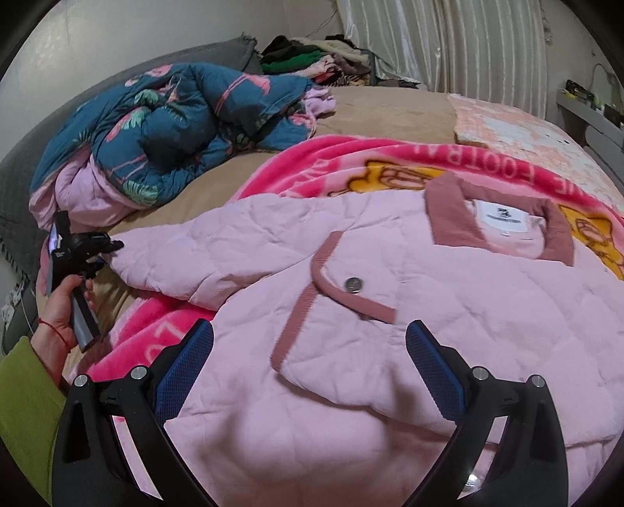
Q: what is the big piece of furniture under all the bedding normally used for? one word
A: sleeping
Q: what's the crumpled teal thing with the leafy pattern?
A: it's a bunched-up comforter or blanket.
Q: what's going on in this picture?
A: a pale pink quilted jacket is spread out on a messy bed while a hand on the left uses a black gripper to hold the end of its sleeve.
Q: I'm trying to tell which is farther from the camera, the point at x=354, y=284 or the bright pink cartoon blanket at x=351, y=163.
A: the bright pink cartoon blanket
